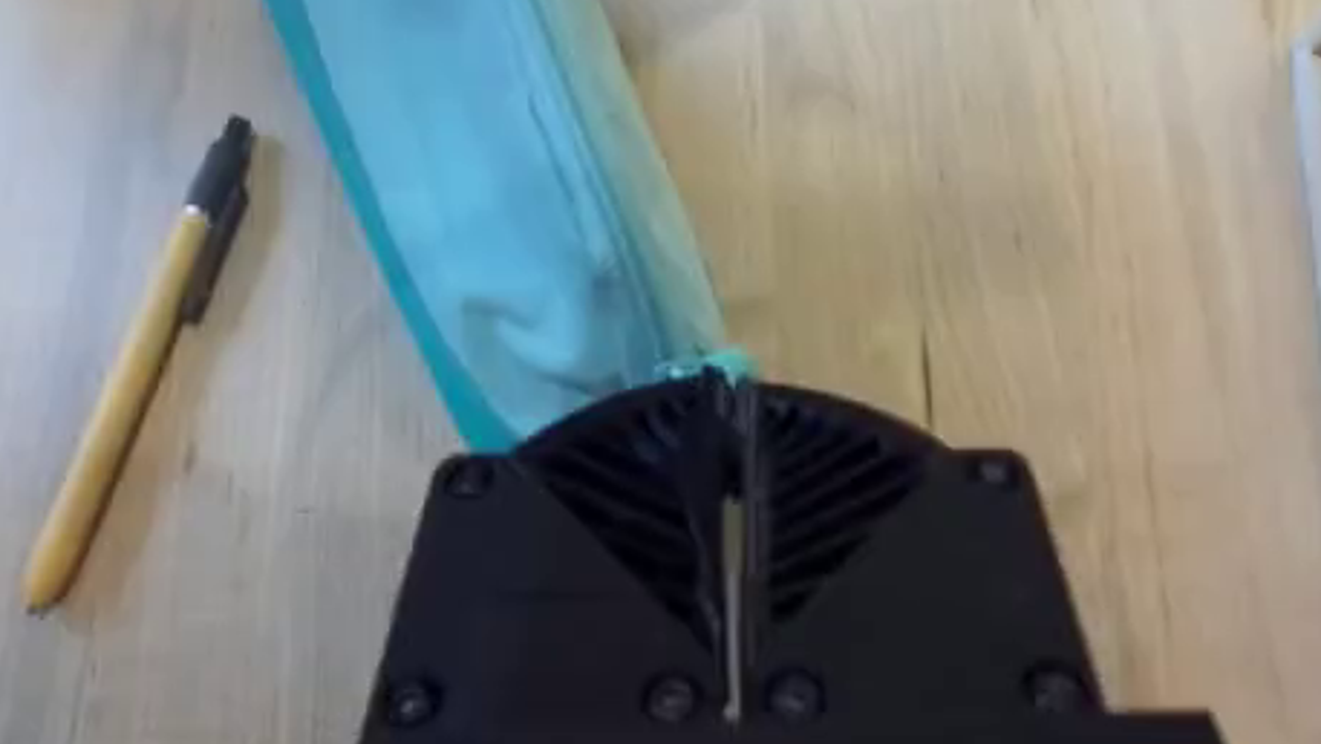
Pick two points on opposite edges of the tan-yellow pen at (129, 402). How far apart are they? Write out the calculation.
Physical size ≈ 14.8 cm
Opposite edges: (38, 610), (250, 127)
Size in the image = √((250 - 38)² + (610 - 127)²) = 527 px
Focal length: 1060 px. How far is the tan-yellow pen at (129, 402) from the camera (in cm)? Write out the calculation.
Distance from the camera = focal length × physical size / size in the image = 1060 × 14.8 / 527 = 29.8 cm
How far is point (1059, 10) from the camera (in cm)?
37.7
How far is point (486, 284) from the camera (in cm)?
24.9
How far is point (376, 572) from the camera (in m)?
0.288
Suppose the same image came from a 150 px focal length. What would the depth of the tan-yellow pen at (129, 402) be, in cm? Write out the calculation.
Distance from the camera = focal length × physical size / size in the image = 150 × 14.8 / 527 = 4.2 cm
